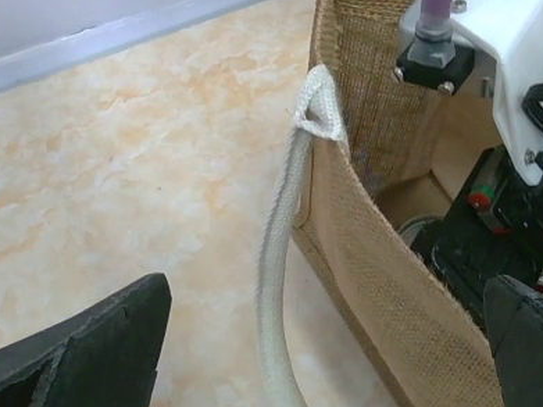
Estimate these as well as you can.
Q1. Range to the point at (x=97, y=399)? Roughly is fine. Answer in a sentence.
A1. From the viewpoint of this photo, the point at (x=97, y=399) is 107 mm away.

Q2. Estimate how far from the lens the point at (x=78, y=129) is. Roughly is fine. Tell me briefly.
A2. The depth at the point at (x=78, y=129) is 539 mm.

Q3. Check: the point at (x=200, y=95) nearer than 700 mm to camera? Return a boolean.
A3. true

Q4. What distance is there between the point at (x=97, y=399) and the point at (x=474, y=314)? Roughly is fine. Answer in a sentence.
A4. The segment joining the point at (x=97, y=399) and the point at (x=474, y=314) has a length of 128 mm.

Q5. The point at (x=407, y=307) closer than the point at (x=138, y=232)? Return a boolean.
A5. true

